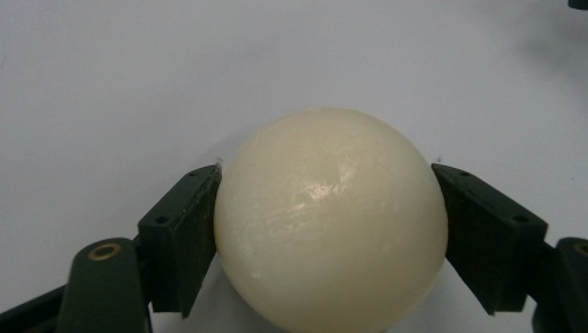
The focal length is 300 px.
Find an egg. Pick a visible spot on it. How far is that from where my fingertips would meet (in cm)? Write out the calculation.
Where the fingertips would meet: at (319, 186), depth ≈ 11.4 cm
Egg: at (332, 215), depth ≈ 7.0 cm
Forward = object depth - fingertip depth = 7.0 - 11.4 = -4.4 cm
Right of the fingertips ≈ -0.1 cm
Down from the fingertips ≈ 0.4 cm
Total distance = √(forward² + right² + down²) = √((-4.4)² + (-0.1)² + 0.4²) = 4.4 cm
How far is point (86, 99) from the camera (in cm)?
12.9
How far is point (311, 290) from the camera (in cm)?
6.8
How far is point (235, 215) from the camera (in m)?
0.08
